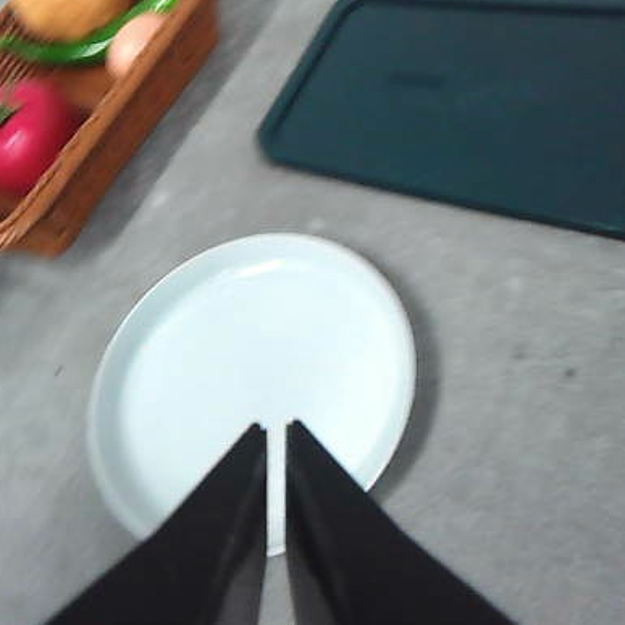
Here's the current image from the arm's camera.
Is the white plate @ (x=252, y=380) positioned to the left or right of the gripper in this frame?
Left.
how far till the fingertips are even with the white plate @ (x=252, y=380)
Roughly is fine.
25 cm.
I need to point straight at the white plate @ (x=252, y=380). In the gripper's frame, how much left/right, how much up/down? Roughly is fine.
Left 1 cm; down 13 cm.
